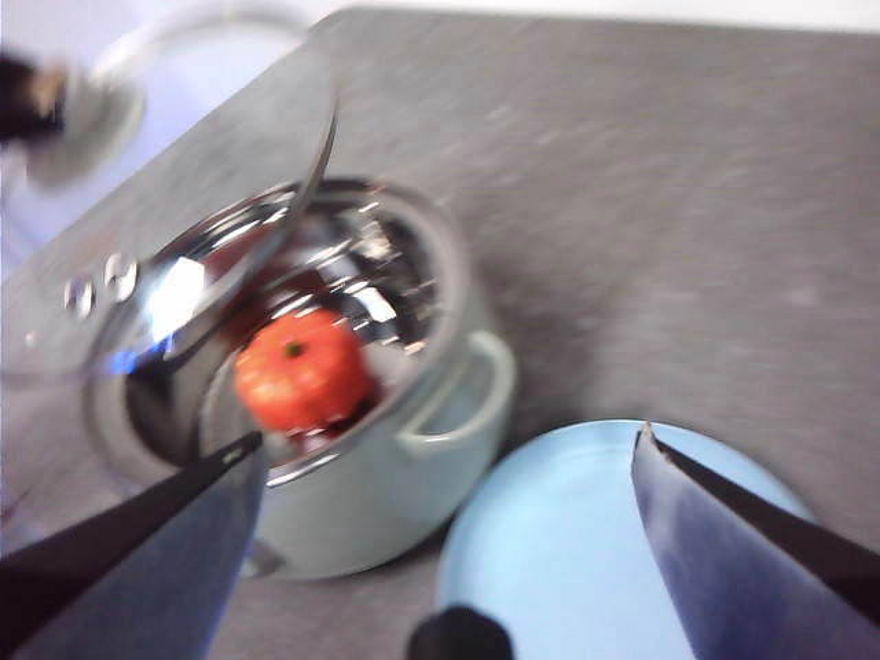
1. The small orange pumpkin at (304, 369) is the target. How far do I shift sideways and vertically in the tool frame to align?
left by 8.5 centimeters, then down by 8.1 centimeters
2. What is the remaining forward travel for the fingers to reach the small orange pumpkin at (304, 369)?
21.5 centimeters
